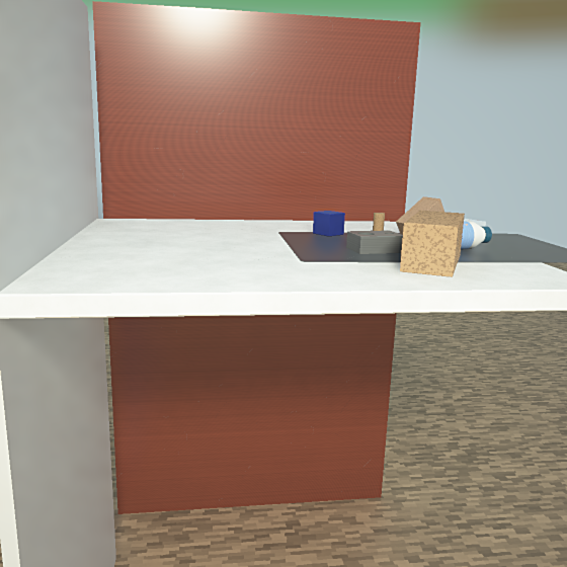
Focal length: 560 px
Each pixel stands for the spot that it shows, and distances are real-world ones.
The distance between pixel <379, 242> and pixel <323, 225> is 19 centimetres.
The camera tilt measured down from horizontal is 14°.
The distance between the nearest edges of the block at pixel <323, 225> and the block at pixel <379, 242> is 12 centimetres.
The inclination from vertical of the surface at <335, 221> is 0°.
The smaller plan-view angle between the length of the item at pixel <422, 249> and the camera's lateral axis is 70°.
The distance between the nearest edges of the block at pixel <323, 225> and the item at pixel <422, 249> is 19 centimetres.
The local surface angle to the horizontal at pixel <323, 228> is 90°.
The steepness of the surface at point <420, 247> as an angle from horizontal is 90°.
